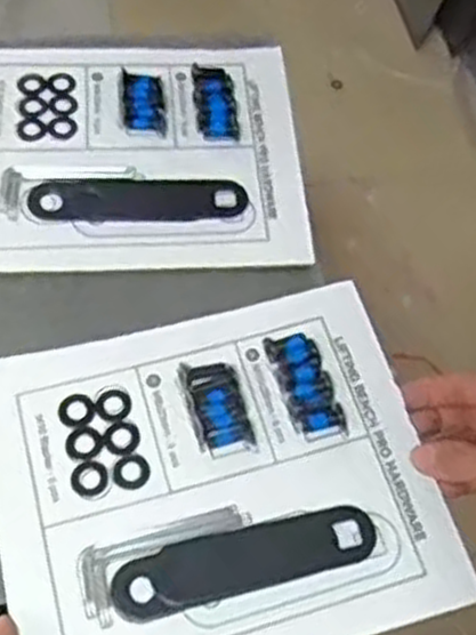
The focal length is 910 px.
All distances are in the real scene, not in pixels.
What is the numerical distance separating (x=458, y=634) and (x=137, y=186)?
83.1 centimetres

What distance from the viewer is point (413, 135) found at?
5.199ft

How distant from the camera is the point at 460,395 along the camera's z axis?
0.503 metres

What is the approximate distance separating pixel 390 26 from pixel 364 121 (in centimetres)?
30.6

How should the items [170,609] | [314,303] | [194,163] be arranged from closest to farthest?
[170,609] → [314,303] → [194,163]

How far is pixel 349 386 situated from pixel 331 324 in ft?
0.130

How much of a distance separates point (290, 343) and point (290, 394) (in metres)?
0.030

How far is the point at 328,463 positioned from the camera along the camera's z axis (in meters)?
0.490

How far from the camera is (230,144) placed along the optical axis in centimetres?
60.7

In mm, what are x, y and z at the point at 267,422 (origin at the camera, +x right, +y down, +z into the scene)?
(17, 57, 504)

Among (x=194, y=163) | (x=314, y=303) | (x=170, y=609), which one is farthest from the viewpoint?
(x=194, y=163)

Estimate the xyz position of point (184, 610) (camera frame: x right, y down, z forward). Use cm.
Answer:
(-2.6, 14.2, 45.2)

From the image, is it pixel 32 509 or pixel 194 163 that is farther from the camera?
pixel 194 163

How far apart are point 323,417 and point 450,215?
1.099 m

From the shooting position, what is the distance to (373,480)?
19.15 inches

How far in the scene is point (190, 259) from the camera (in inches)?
22.20

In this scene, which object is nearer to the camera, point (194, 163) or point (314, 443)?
point (314, 443)

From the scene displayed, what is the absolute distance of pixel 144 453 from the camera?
1.611 feet

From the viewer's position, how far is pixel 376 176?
1.525 m

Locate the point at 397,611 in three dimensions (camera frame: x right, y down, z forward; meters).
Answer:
(0.079, 0.145, 0.457)

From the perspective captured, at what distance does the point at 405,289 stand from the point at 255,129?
2.880ft

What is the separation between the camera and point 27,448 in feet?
1.601

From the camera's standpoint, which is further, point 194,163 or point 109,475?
point 194,163
